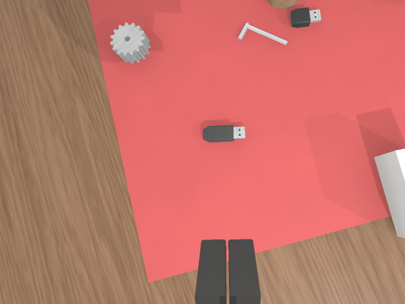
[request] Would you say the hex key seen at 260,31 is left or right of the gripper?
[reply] right
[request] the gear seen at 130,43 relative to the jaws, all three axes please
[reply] 10.2 centimeters left; 7.6 centimeters up; 23.5 centimeters forward
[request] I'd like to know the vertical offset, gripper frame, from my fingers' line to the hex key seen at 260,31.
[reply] 8.8 centimeters up
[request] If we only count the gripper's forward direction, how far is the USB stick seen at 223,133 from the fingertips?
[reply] 18.6 centimeters
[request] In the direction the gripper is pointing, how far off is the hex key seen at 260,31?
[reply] 24.5 centimeters
